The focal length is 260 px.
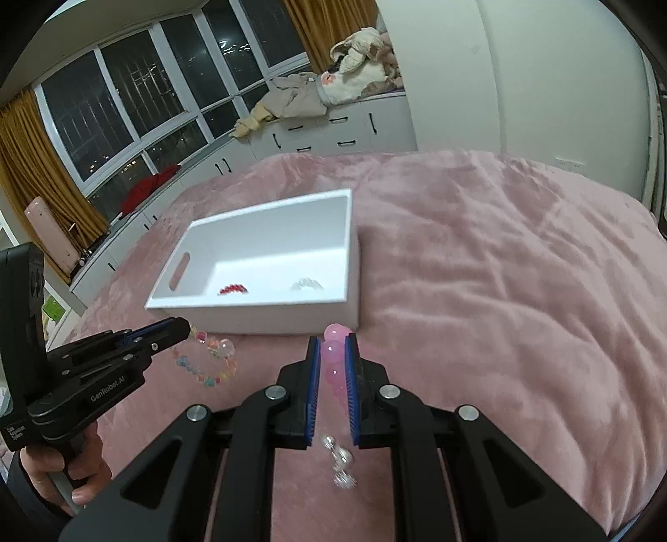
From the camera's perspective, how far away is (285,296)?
25.0 centimetres

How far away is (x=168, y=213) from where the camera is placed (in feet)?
3.072

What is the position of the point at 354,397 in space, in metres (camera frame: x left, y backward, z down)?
(-0.007, -0.075, 0.039)

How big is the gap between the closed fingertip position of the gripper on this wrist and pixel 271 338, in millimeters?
224

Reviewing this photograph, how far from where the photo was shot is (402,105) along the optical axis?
3.756 ft

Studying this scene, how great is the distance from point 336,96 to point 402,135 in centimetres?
45.8

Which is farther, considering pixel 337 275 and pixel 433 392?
pixel 337 275

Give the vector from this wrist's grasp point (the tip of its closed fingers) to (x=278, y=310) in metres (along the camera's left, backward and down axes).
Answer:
(0.061, -0.142, 0.000)

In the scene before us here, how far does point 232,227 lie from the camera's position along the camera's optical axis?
0.399 metres

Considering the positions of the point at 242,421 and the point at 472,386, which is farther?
the point at 472,386

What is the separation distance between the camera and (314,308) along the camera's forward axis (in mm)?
259

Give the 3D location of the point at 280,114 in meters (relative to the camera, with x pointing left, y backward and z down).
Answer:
(0.354, -1.440, -1.083)

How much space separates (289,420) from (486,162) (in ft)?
1.825

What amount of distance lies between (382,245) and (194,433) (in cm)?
35.5

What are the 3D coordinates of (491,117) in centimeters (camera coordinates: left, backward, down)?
(-63.2, -73.1, -63.7)

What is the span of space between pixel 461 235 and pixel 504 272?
0.274 ft

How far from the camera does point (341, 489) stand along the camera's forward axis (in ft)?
0.609

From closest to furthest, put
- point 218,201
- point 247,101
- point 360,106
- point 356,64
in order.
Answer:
point 218,201, point 356,64, point 360,106, point 247,101

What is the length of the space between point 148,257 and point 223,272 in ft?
1.647

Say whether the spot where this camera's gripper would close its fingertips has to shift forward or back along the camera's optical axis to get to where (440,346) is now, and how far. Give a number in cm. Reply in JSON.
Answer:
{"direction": "forward", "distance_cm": 11.7}

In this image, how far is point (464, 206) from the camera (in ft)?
1.150

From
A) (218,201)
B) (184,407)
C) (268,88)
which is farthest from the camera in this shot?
(268,88)

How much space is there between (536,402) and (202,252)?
542 mm

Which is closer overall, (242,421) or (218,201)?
(242,421)

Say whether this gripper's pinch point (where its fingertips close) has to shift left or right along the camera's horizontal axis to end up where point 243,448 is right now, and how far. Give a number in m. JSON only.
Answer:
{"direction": "left", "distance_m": 0.023}

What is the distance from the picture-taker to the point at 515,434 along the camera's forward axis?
0.157 meters

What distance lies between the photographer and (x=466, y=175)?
0.405 metres
